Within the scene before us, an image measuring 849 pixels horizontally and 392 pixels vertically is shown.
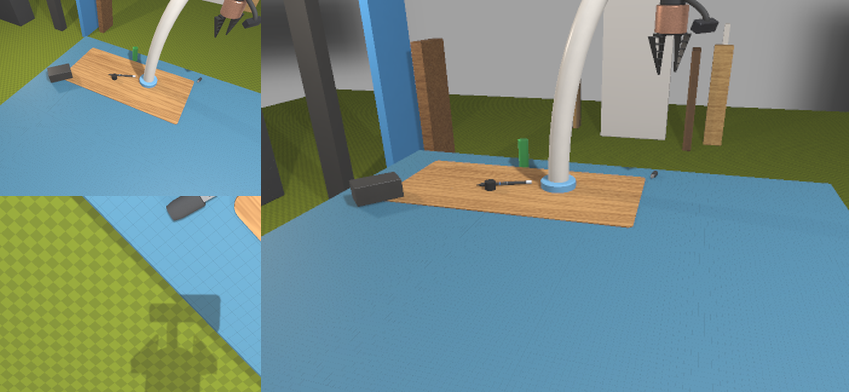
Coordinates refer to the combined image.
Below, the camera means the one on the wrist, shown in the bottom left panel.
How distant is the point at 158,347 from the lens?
1310 millimetres

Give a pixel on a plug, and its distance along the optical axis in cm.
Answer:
(190, 201), 37.4 cm

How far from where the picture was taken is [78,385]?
1.393 m

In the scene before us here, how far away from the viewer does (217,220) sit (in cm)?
39.1

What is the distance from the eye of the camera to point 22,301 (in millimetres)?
1296

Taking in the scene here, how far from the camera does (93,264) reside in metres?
1.226

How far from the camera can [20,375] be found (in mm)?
1400
